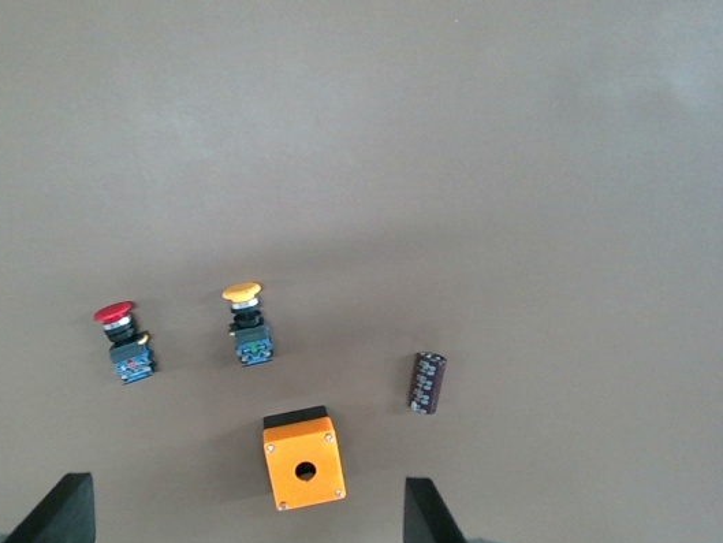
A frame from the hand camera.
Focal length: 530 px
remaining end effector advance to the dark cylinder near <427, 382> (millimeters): 390
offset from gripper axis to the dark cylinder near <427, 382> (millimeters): right by 161 and down by 76
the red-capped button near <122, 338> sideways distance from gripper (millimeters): left by 152
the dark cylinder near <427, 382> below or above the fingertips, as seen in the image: above
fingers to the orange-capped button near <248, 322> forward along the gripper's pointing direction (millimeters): 371
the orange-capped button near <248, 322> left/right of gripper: left
